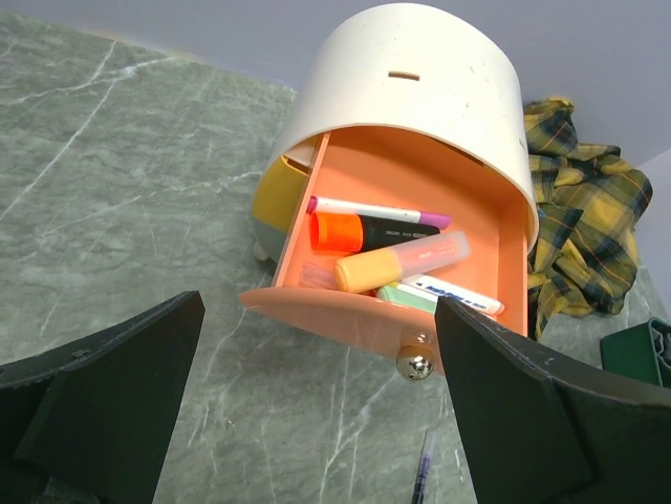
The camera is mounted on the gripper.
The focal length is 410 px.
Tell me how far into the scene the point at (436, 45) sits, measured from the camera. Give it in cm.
About 31.9 centimetres.

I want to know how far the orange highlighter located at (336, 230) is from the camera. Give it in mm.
The depth is 271 millimetres.

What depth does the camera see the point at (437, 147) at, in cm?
About 32.3 centimetres.

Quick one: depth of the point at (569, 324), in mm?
The camera is 645 millimetres from the point at (569, 324).

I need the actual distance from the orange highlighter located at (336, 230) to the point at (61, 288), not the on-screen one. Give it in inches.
About 10.2 inches.

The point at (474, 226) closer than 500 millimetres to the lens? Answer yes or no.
Yes

